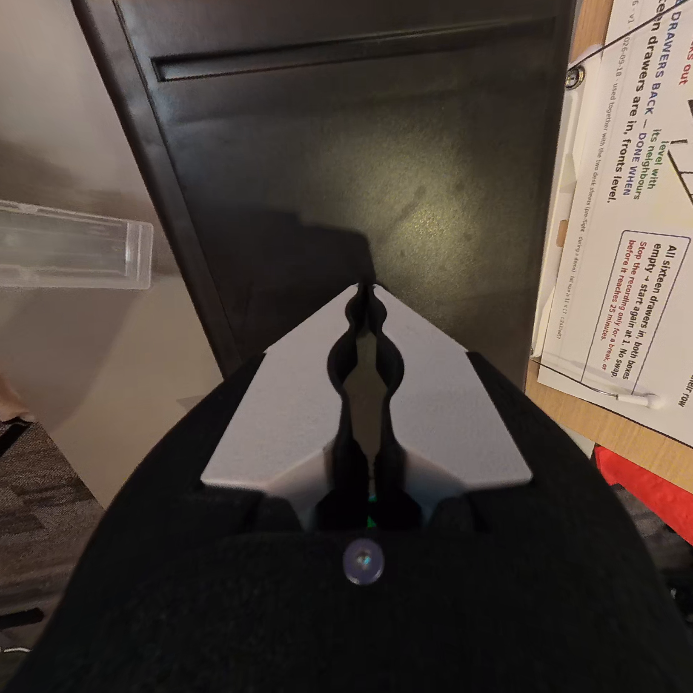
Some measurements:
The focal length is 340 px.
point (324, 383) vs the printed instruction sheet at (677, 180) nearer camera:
point (324, 383)
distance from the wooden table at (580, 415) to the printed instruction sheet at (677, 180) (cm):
19.0
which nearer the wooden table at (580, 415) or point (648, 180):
point (648, 180)
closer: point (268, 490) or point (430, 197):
point (268, 490)
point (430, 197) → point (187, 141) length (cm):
9.1
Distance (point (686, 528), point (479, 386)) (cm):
188.2
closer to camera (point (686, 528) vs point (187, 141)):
point (187, 141)
